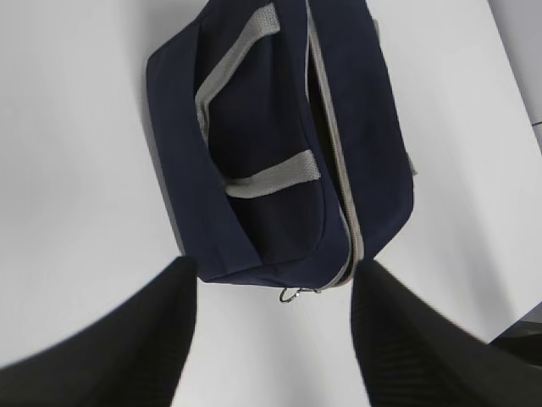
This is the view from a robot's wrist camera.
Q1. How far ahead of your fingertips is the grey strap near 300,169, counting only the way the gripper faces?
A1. 14.4 cm

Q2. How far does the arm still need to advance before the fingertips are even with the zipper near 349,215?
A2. 15.3 cm

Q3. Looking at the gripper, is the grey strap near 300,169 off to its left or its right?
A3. Right

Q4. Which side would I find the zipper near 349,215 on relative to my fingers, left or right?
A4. Right

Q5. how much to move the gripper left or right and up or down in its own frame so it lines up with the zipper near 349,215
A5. Right by 4.9 cm; down by 4.4 cm

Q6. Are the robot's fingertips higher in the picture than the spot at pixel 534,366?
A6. Yes

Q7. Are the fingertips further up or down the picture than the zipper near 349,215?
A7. Down

